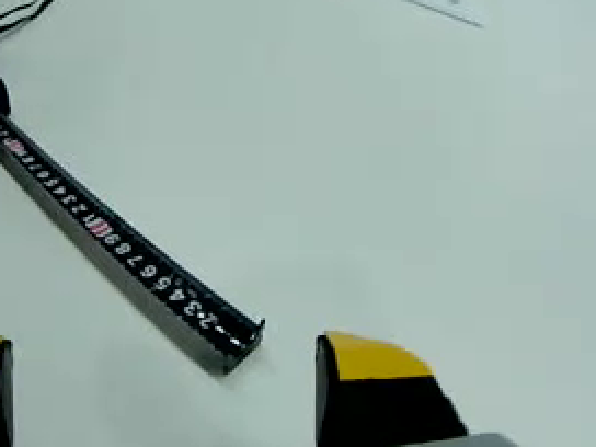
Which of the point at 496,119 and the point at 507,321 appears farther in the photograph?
the point at 496,119

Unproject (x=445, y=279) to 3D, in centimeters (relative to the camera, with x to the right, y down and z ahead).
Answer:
(8.3, 3.3, 24.8)

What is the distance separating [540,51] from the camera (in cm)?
40.8

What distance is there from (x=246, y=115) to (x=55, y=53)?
0.191 m

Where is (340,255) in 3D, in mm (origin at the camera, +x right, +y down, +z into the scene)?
(24, 18, 252)

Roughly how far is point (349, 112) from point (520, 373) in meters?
0.208

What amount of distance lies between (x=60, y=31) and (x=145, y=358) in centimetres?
33.0

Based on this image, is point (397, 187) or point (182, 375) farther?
point (397, 187)

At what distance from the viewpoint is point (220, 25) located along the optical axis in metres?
0.384

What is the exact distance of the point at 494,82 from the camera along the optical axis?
36.5cm

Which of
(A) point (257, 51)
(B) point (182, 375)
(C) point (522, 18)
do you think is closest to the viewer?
(B) point (182, 375)

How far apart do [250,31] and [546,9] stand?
383 mm

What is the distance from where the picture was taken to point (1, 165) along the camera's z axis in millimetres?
261

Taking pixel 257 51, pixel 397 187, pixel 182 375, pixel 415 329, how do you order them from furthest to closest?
pixel 257 51 → pixel 397 187 → pixel 415 329 → pixel 182 375

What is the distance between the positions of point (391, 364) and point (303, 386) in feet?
0.377

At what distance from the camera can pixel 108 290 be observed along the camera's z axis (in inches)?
8.76

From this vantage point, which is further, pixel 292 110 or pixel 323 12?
pixel 323 12

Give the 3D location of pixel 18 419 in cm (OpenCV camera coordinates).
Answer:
(-11.8, 9.9, 17.4)

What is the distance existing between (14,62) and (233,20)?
0.679 feet

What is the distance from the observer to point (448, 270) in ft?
0.827

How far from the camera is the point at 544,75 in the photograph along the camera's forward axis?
0.380 m

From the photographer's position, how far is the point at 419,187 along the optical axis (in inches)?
11.28

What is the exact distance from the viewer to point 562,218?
0.280 m
